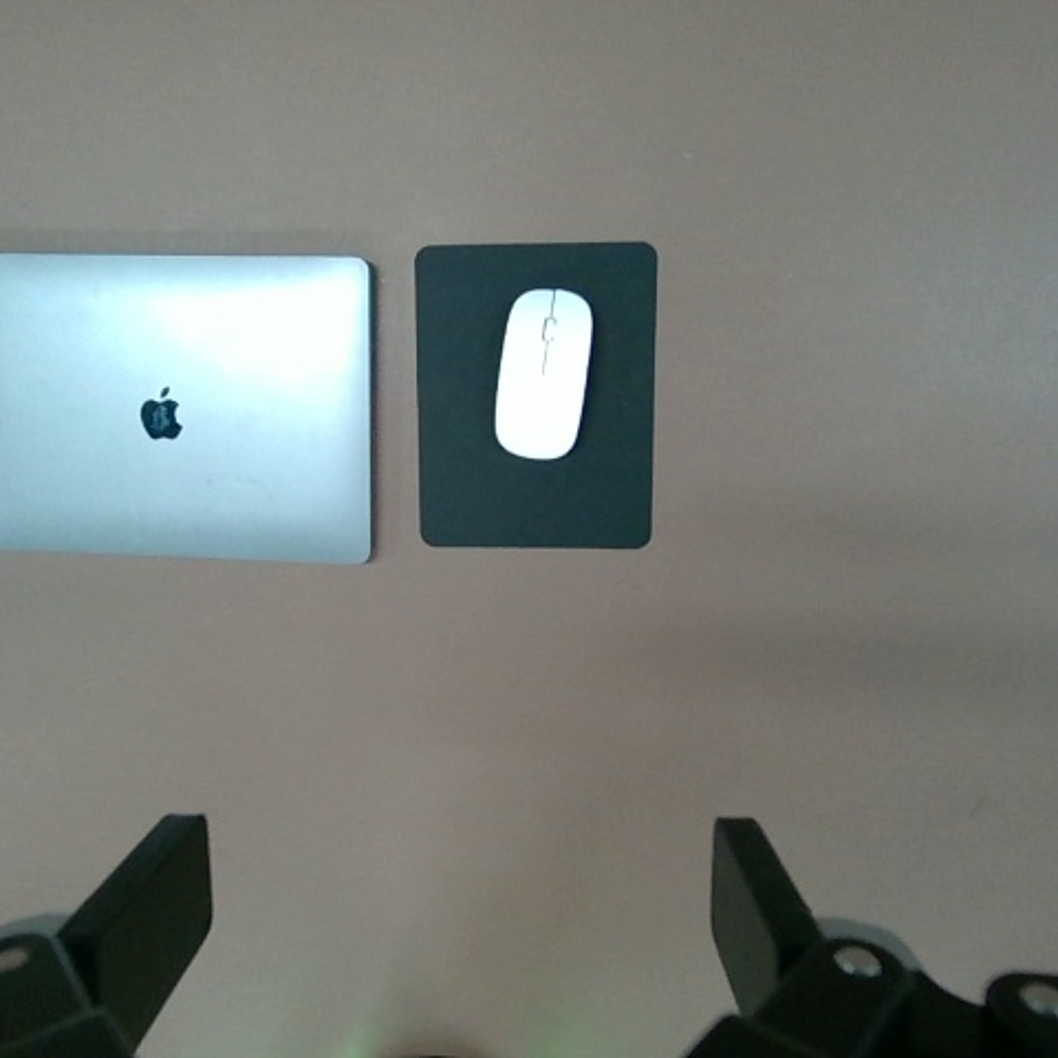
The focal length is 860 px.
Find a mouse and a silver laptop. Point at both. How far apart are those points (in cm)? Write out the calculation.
Mouse: pixel (543, 369), depth ~ 57.7 cm
Silver laptop: pixel (162, 406), depth ~ 60.6 cm
Gap across the image ~ 27.1 cm
Depth gap = 60.6 - 57.7 = 2.9 cm
Straight-line distance = sqrt(gap across the image**2 + depth gap**2) = sqrt(27.1**2 + 2.9**2) = 27.3 cm
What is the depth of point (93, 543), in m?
0.629
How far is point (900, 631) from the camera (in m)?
0.603
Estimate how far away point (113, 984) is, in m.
0.117
